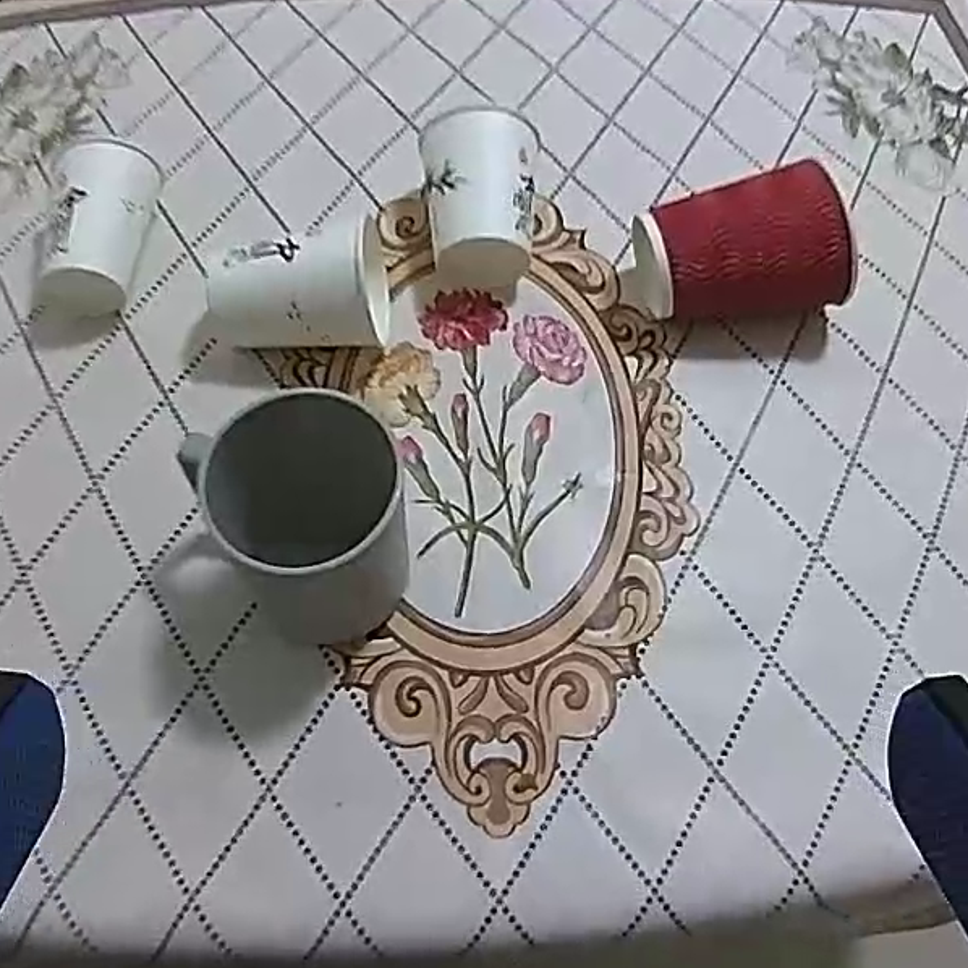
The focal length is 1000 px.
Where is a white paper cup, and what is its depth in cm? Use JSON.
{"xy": [476, 156], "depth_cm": 55.5}
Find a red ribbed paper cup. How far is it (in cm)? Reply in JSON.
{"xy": [764, 243], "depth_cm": 51.8}
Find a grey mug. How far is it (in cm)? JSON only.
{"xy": [297, 484], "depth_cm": 44.3}
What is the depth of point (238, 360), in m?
0.555
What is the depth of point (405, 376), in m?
0.549
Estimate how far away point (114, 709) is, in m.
0.445
